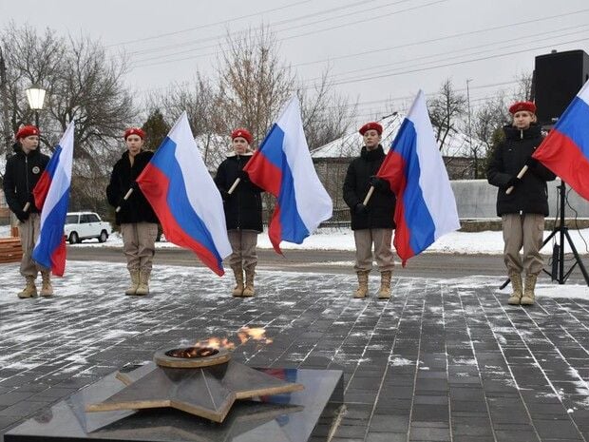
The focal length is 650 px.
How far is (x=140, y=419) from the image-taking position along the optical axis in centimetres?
289

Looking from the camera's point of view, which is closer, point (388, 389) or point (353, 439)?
point (353, 439)

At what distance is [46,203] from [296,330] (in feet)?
12.0

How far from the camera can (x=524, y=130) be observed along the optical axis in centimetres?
718

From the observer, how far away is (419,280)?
10036 millimetres

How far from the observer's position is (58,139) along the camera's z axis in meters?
36.8

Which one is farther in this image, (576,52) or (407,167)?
(576,52)

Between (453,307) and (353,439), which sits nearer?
(353,439)

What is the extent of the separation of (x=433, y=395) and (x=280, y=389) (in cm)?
121

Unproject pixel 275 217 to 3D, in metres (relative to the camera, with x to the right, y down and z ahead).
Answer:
(-0.23, -0.05, 8.04)

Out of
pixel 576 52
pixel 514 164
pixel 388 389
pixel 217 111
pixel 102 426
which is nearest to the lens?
pixel 102 426

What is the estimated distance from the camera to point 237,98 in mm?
27738

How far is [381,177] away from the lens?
7.61 m

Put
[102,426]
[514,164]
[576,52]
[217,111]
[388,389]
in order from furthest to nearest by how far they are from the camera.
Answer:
[217,111] → [576,52] → [514,164] → [388,389] → [102,426]

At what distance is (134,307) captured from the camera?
7.50 meters

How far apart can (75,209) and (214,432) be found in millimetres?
45731

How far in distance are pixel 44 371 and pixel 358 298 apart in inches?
165

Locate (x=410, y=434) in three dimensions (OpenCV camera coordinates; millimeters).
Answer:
(593, 1088, 3317)

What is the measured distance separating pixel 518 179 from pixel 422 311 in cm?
174

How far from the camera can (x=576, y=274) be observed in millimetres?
12547

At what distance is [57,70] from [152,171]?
1348 inches

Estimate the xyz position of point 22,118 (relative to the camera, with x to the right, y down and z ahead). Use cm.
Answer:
(-1535, -579, 3717)

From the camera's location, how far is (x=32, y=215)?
8.20m
